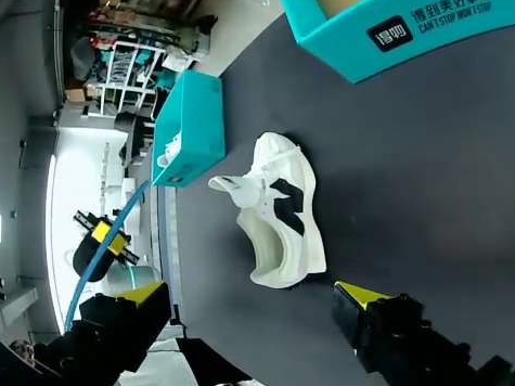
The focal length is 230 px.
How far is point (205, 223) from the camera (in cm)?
75.4
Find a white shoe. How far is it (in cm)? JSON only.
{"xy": [272, 195], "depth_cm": 36.3}
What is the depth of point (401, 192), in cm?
26.6
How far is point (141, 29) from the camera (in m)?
2.242
